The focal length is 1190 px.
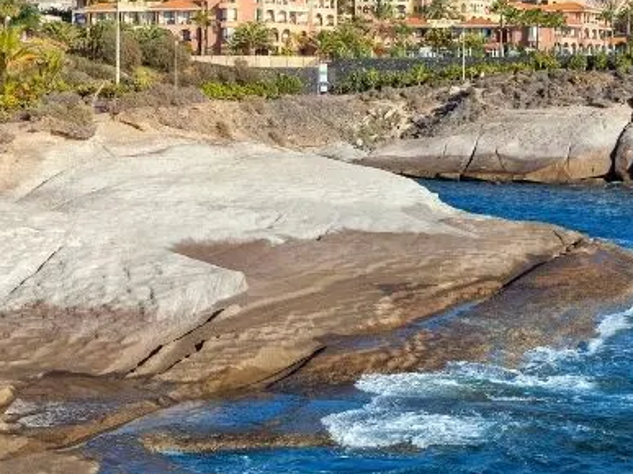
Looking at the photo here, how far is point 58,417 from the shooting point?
19.2 metres

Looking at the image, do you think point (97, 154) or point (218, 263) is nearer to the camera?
point (218, 263)

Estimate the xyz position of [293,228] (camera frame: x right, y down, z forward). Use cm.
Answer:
(-62, -26, 3294)

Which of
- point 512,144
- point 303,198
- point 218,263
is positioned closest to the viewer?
point 218,263

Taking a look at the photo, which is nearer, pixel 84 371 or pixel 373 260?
pixel 84 371

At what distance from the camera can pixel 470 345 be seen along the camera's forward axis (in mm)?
24642

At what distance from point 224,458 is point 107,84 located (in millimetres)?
44997

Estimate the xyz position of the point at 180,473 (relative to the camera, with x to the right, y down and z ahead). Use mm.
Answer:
(-1886, 3292, 17120)

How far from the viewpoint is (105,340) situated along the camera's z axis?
75.3 ft

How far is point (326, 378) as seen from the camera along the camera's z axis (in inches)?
879

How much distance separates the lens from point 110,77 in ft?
244

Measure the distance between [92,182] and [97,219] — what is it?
18.4 feet

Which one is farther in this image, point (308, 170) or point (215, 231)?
point (308, 170)

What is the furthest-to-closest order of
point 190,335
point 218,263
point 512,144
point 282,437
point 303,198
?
point 512,144, point 303,198, point 218,263, point 190,335, point 282,437

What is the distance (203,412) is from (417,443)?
145 inches

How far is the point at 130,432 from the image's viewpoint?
1893cm

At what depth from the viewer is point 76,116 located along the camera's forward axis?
4183 centimetres

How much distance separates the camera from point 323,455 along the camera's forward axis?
59.8 feet

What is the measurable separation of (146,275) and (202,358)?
364cm

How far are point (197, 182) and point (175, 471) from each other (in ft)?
66.3

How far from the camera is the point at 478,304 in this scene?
28.3m

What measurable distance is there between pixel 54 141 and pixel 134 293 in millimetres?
15484

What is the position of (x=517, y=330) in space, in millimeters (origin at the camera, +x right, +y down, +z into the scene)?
(4415, 2059, 26157)
